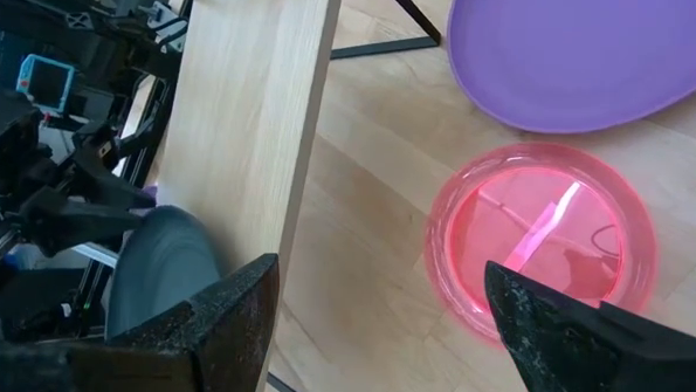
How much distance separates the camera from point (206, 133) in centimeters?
32.7 cm
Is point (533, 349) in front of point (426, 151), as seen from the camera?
yes
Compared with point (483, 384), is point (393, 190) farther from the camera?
yes
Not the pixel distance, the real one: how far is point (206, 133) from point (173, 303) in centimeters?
14.6 cm
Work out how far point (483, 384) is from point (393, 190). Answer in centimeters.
18.2 cm
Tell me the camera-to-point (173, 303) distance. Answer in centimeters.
30.8 cm
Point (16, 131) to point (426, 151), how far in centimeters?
33.3 cm
